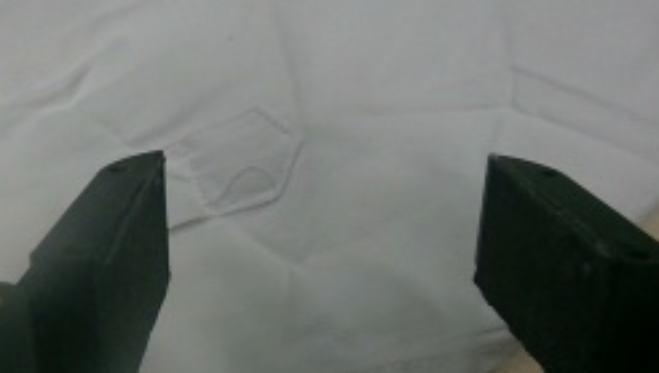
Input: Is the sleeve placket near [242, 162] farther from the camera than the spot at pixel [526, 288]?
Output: Yep.
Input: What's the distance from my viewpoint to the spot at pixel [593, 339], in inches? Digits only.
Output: 3
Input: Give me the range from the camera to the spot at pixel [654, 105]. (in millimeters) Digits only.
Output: 165
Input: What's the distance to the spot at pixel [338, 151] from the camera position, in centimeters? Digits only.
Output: 15
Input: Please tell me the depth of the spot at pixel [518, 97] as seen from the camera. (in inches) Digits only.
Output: 6
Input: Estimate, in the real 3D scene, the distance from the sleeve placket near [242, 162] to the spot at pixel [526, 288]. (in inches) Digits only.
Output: 3
